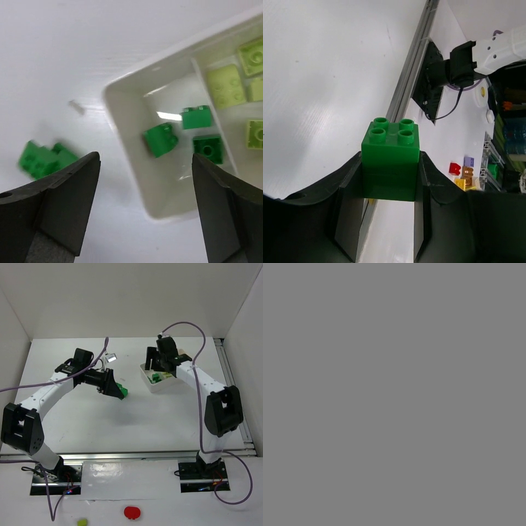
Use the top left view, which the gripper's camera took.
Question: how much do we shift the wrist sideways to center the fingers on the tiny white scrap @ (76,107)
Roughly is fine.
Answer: About 11cm left.

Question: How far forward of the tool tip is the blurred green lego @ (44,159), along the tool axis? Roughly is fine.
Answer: Around 6cm forward.

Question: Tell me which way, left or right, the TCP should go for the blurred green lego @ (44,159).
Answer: Left!

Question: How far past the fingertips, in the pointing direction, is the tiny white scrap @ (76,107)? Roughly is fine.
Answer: It's 14cm.

